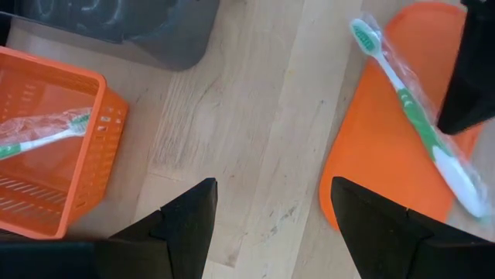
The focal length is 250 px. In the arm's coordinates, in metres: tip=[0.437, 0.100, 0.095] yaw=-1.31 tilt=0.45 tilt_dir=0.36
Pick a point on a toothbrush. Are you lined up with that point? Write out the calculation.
Toothbrush: at (456, 177)
Where the gripper would land: (268, 176)
Gap right in the picture: about 0.143 m
Gap up in the picture: about -0.001 m
Picture right, in the arm's axes = (cos(yaw), sin(yaw)) = (cos(-1.31), sin(-1.31)) = (0.258, -0.966)
Picture up, in the arm's axes = (-sin(yaw), cos(yaw)) = (0.966, 0.258)
Move = gap right * picture right + gap up * picture up = 0.143 * (0.258, -0.966) + (-0.001) * (0.966, 0.258) = (0.036, -0.138) m
Target = tip + move = (0.437, 0.100) + (0.036, -0.138) = (0.473, -0.038) m
Distance to move = sqrt(0.036^2 + (-0.138)^2) = 0.143 m
Lined up (within 0.02 m)? 0.143 >= 0.02, so no
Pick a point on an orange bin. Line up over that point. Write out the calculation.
Orange bin: at (54, 177)
Where the gripper would land: (268, 176)
Gap right in the picture: about -0.185 m
Gap up in the picture: about -0.001 m
Picture right, in the arm's axes = (cos(yaw), sin(yaw)) = (cos(-1.31), sin(-1.31)) = (0.258, -0.966)
Picture up, in the arm's axes = (-sin(yaw), cos(yaw)) = (0.966, 0.258)
Move = gap right * picture right + gap up * picture up = -0.185 * (0.258, -0.966) + (-0.001) * (0.966, 0.258) = (-0.049, 0.178) m
Target = tip + move = (0.437, 0.100) + (-0.049, 0.178) = (0.388, 0.278) m
Distance to move = sqrt((-0.049)^2 + 0.178^2) = 0.185 m
Lined up before moving (within 0.02 m)? 0.185 >= 0.02, so no
